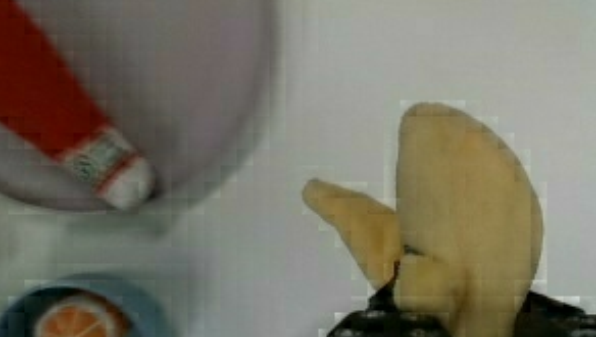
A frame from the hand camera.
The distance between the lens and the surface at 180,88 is 0.391 m.
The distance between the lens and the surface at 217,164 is 0.393 m.
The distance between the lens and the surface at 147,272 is 0.393 m.
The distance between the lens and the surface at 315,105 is 0.392 m.
